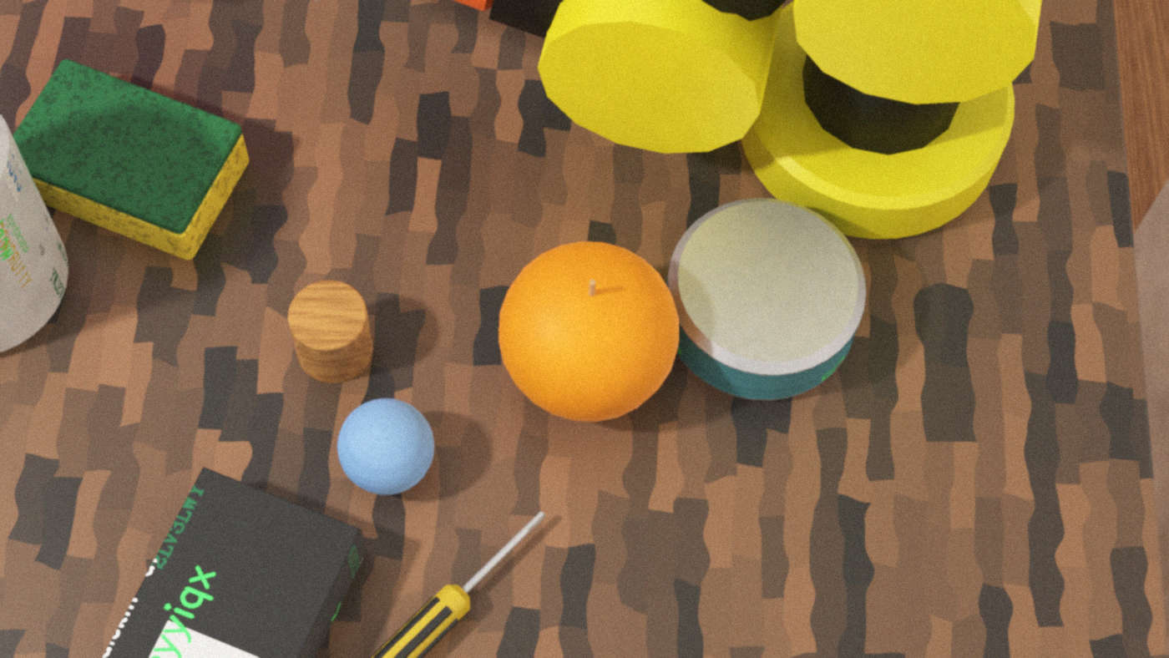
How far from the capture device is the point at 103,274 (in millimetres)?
812

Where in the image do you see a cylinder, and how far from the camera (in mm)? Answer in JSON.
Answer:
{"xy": [331, 331], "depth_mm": 765}

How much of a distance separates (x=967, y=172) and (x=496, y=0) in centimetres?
22.2

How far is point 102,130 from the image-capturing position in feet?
2.65

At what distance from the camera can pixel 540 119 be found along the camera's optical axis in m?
0.85

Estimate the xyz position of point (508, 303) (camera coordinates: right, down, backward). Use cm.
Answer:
(-3.1, -1.0, -75.5)

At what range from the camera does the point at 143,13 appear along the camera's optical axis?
87.3cm

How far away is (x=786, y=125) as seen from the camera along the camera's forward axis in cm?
81.6

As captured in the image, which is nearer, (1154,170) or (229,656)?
(229,656)

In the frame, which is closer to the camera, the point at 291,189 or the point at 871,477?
the point at 871,477

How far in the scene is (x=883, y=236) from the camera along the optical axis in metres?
0.83

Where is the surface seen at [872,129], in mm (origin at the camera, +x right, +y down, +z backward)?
(125, -86, -796)

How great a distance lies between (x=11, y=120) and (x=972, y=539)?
47.1 centimetres

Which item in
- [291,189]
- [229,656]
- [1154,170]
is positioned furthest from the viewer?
[1154,170]

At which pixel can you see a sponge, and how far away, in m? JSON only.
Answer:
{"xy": [130, 158], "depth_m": 0.803}

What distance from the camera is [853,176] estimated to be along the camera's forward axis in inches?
31.71

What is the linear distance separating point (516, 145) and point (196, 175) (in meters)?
0.15

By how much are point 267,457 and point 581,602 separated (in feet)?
0.48

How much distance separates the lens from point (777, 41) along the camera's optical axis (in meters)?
0.83
